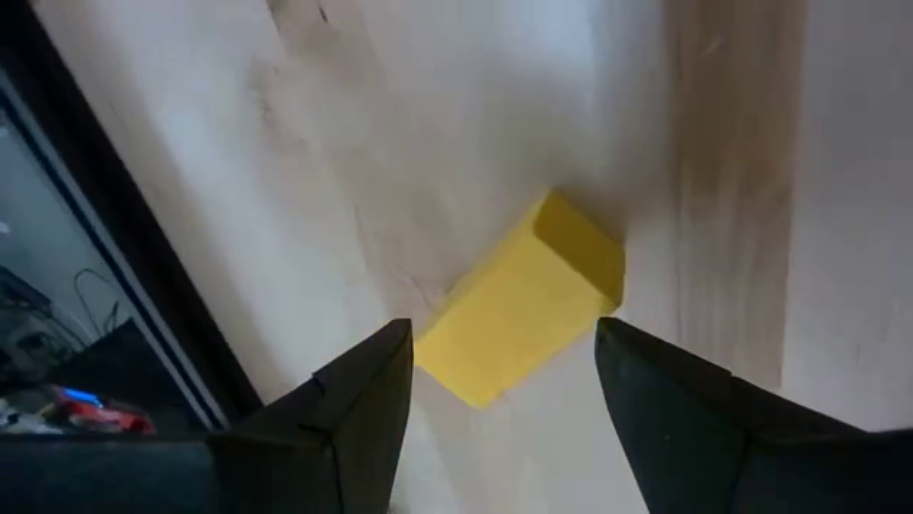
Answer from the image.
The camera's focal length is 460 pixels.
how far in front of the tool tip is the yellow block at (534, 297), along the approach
0.8 cm.
